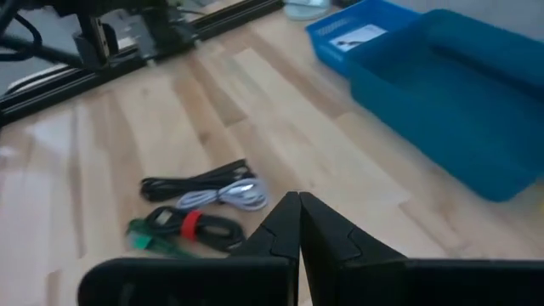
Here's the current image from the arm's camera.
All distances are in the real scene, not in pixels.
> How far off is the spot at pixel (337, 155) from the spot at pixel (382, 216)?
0.095 meters
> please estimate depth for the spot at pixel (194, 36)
0.594 meters
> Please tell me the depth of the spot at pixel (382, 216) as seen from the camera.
0.293 meters
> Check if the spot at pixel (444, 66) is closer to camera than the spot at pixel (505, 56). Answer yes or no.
no
